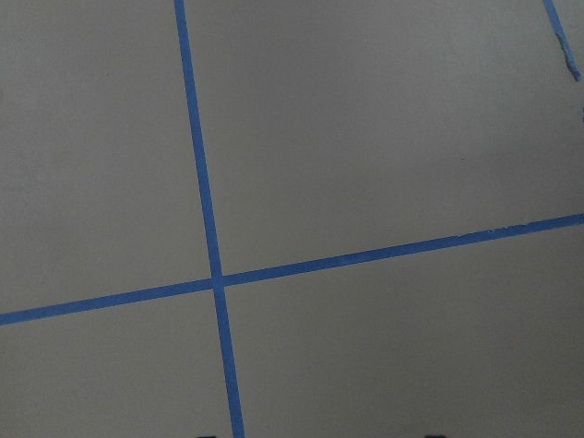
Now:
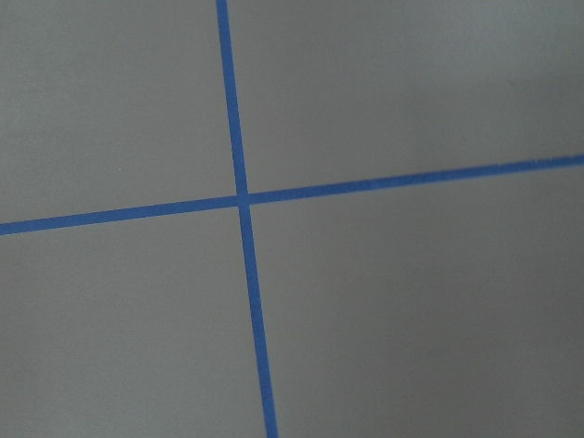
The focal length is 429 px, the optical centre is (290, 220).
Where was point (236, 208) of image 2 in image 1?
[211, 291]
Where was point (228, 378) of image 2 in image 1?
out of view
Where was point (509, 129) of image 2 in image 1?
[465, 202]
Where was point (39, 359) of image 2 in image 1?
out of view
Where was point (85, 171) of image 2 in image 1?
[66, 262]
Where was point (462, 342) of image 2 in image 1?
[438, 413]
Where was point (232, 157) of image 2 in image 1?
[207, 241]
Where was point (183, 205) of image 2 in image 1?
[160, 290]
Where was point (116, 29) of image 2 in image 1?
[96, 128]
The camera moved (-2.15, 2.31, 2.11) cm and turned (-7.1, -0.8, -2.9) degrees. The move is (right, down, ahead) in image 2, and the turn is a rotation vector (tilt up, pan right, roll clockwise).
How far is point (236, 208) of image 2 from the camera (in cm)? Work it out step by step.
In image 1: (211, 291)
Lens distortion: small
Without the rotation = (211, 291) rotated by (7.1, 0.8, 2.9) degrees = (216, 233)
Disparity in y = 233 - 208 = 25 px
Pixels from centre = 233 - 220 = 13 px
Depth = (focal length · move down - pixels from centre · move ahead) / disparity = (429 · 2.31 - 13 · 2.11) / 25 = (990.99 - 27.43) / 25 = 963.56 / 25 = 38.5 cm
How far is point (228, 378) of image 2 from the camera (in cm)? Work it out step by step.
In image 1: out of view, so can't triangulate
Depth by eye ≈ 37.1 cm
